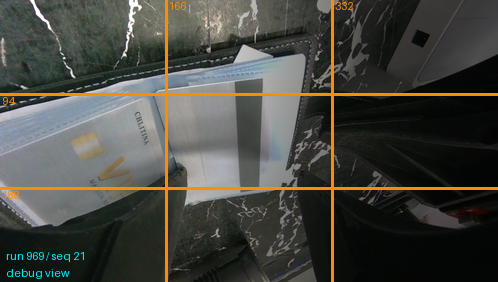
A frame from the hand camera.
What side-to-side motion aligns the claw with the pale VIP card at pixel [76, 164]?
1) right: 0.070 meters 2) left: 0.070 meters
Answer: 2
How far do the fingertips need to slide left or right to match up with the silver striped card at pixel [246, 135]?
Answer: Right: 0.004 meters.
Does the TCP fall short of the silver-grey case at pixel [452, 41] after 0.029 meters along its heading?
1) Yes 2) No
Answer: 1
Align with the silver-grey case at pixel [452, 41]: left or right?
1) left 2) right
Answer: 2
